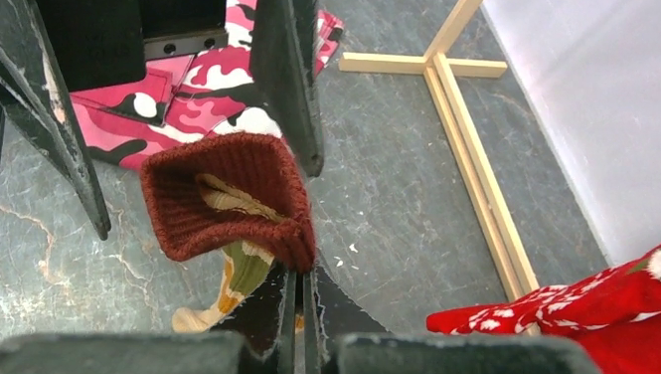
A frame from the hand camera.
Question: The surface at column 521, row 94 and the surface at column 650, row 140: which of them is farther from the lens? Reply in plain English.
Answer: The surface at column 521, row 94 is deeper.

Question: Please tell me the depth of the surface at column 402, row 293 as seen from the camera. Measure in millimeters. Reply in plain English.
Answer: The surface at column 402, row 293 sits about 468 millimeters away.

Question: Which one's nearer, the surface at column 227, row 183 or the surface at column 494, row 267? Reply in plain English.
Answer: The closer one is the surface at column 227, row 183.

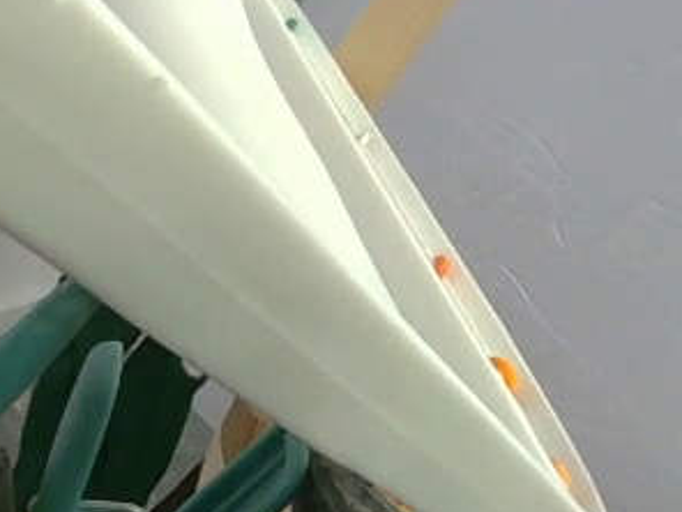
Question: The surface at column 3, row 469 and the surface at column 316, row 252: which of them is farther from the lens? Reply in plain English.
Answer: The surface at column 3, row 469 is deeper.

Question: Please tell me the depth of the surface at column 643, row 77 as seen from the camera. Measure in millimeters. Reply in plain English.
Answer: The surface at column 643, row 77 sits about 670 millimeters away.

Question: Which one's nearer, the surface at column 339, row 390 or the surface at column 72, row 31? Reply in plain English.
Answer: The closer one is the surface at column 72, row 31.

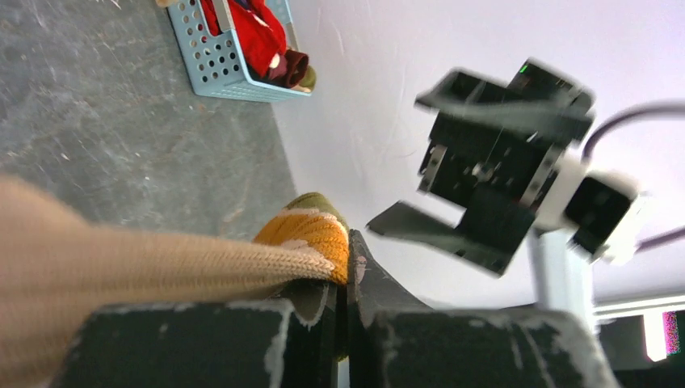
Question: The surface at column 415, row 282 and the surface at column 8, row 140: which of them is farther from the lens? Reply in plain English.
Answer: The surface at column 415, row 282 is deeper.

Question: Please tell me the depth of the surface at column 164, row 265 as seen from the camera. Measure in millimeters. Reply in plain English.
Answer: The surface at column 164, row 265 sits about 84 millimeters away.

Question: Which one's nearer, the surface at column 308, row 299 or the surface at column 262, row 47? Reply in plain English.
Answer: The closer one is the surface at column 308, row 299.

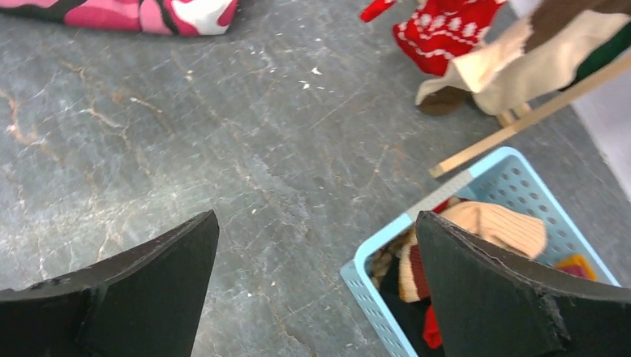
Question: The surface at column 12, row 200 and the surface at column 286, row 41: which of them is farther from the lens? Reply in plain English.
Answer: The surface at column 286, row 41 is deeper.

Question: Please tell me the depth of the surface at column 135, row 38 as seen from the camera. Measure in millimeters. Reply in plain English.
Answer: The surface at column 135, row 38 sits about 379 millimeters away.

